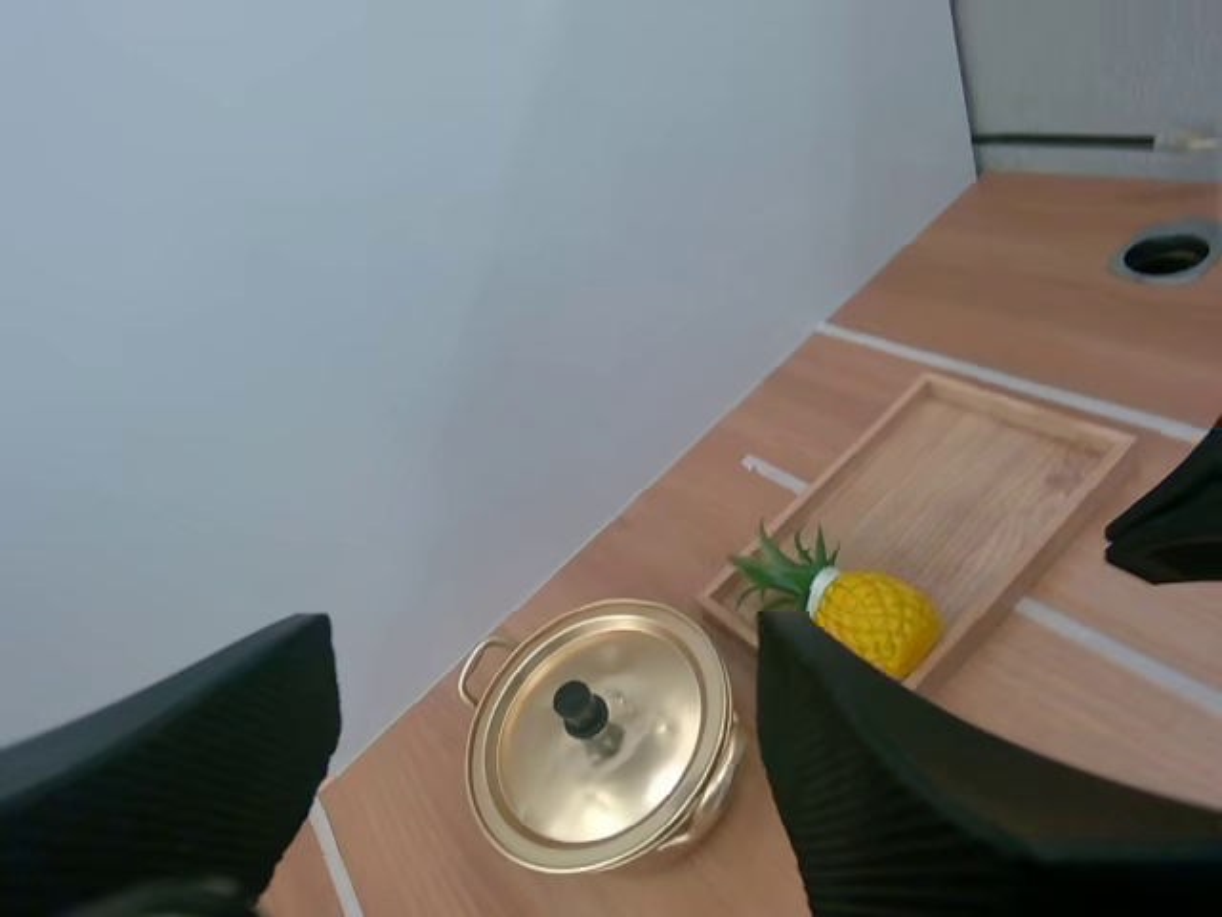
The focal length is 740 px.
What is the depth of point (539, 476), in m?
0.60
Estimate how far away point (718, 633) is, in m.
0.53
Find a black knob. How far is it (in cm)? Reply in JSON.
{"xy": [583, 711], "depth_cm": 41.9}
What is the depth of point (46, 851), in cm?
6.3
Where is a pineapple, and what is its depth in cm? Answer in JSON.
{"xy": [884, 619], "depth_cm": 41.4}
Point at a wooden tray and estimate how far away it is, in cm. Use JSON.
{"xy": [961, 495], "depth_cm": 51.4}
